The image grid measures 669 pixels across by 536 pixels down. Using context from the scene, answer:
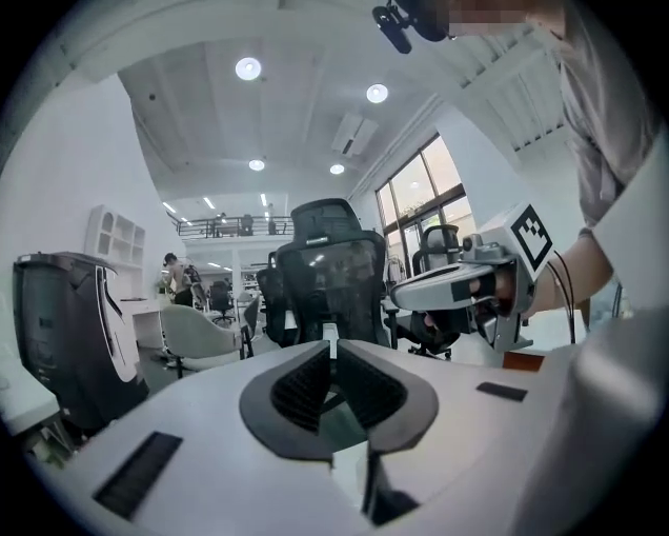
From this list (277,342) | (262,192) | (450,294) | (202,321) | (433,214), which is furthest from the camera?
(262,192)

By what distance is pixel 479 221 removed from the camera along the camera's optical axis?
2420 mm

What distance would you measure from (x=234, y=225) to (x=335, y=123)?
4774mm

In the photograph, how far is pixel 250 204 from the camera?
5369 mm

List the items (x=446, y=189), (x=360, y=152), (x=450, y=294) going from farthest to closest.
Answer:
(x=360, y=152), (x=446, y=189), (x=450, y=294)

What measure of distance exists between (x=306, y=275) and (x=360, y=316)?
30.8 cm

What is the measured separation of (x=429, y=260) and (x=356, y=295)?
0.561 meters

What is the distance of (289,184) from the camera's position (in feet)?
17.716

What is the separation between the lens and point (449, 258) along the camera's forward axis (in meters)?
0.885

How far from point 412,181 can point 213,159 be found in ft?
21.507

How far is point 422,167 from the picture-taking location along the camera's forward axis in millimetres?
3797

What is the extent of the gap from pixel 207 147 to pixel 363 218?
19.689 ft

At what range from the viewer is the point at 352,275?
0.673 meters

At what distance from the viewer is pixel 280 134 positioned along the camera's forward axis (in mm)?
3679

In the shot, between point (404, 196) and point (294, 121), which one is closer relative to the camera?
point (294, 121)

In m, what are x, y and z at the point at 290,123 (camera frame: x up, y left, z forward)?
(4.004, 1.206, 3.396)

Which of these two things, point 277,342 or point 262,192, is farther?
point 262,192

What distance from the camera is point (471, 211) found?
2535 mm

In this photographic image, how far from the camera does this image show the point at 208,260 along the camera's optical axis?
499.4 centimetres

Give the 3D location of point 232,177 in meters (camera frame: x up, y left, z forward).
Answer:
(3.243, 3.640, 4.645)

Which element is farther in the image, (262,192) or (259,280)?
(262,192)

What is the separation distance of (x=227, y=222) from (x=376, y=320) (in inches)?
252.06

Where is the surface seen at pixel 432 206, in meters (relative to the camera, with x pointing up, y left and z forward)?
(1.643, -2.663, 3.739)
